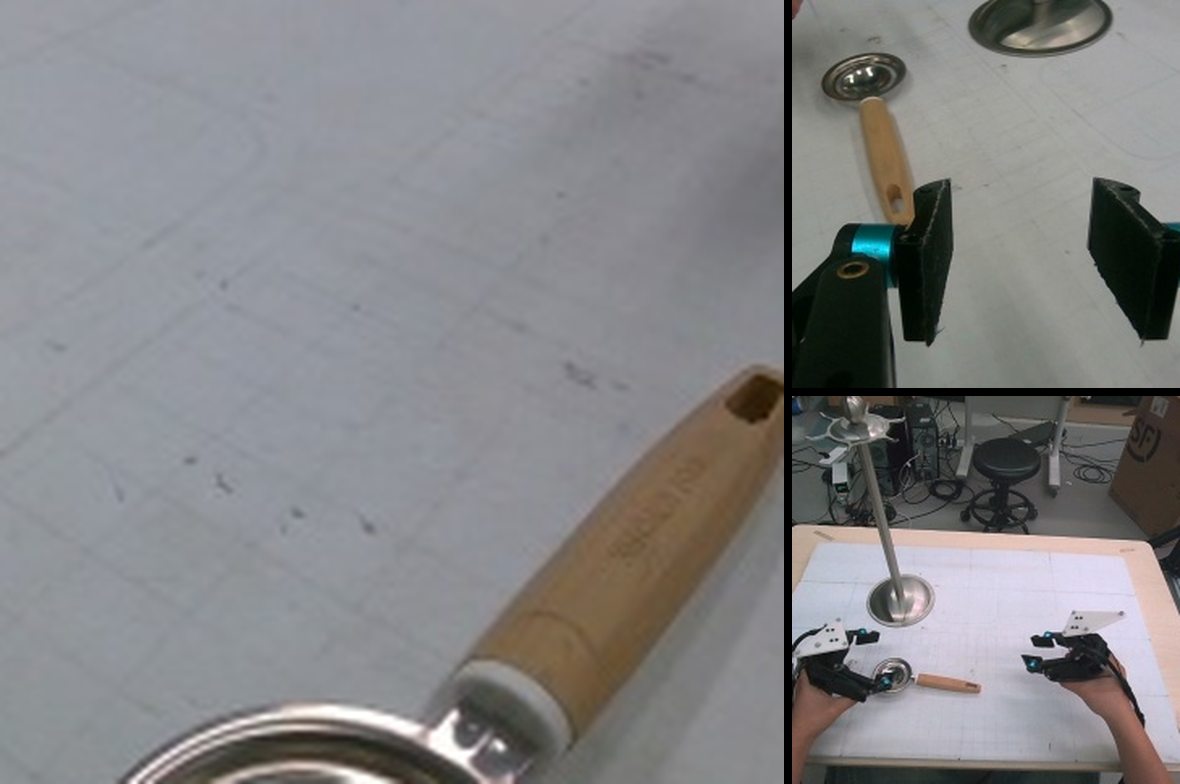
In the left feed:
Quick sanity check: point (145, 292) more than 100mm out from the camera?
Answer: yes
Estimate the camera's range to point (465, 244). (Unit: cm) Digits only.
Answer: 29.8
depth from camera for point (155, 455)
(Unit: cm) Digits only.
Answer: 21.8
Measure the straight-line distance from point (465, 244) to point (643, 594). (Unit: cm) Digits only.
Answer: 13.6
